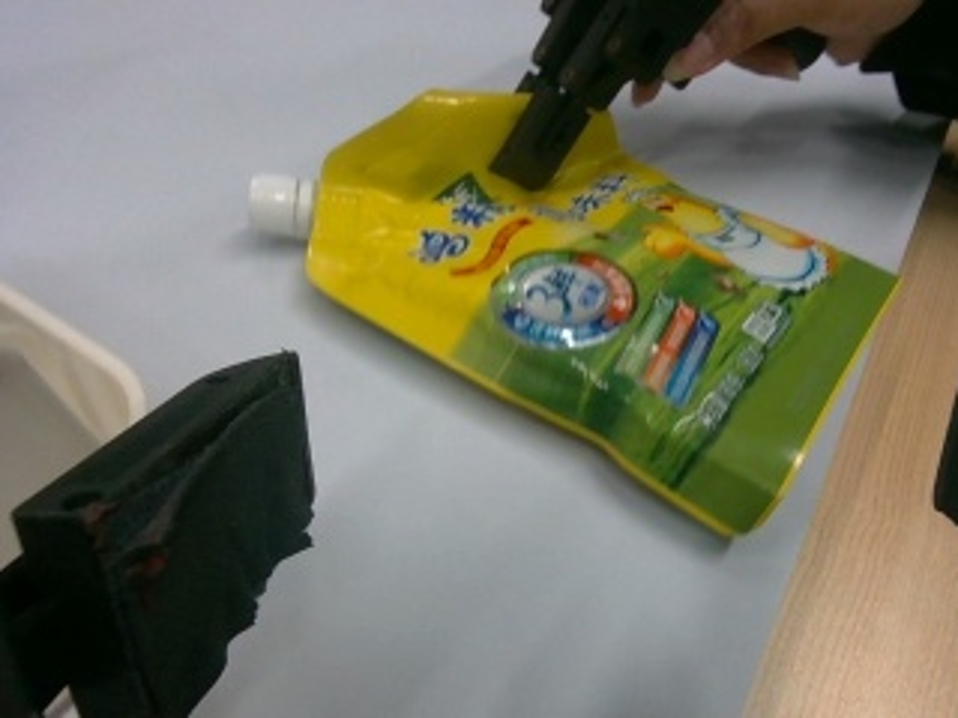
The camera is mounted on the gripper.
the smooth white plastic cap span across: 0.8 inches
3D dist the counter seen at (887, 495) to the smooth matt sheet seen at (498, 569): 5.0 inches
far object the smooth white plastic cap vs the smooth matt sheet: The smooth white plastic cap
